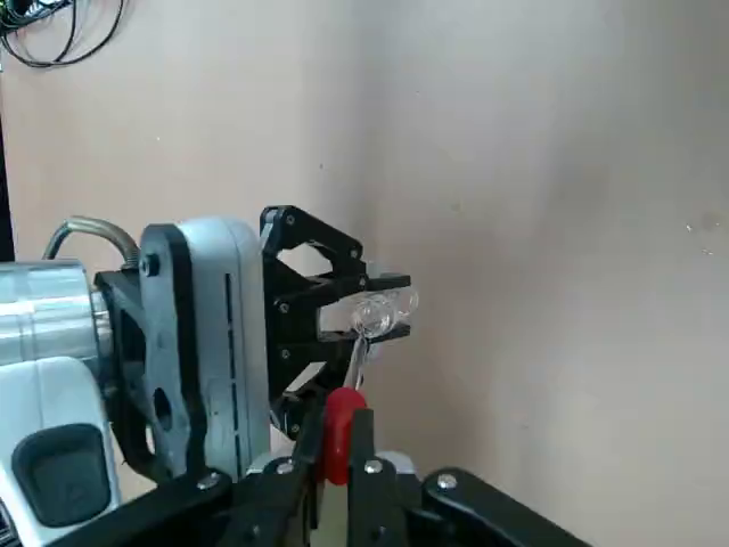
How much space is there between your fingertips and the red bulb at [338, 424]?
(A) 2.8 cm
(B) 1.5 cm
B
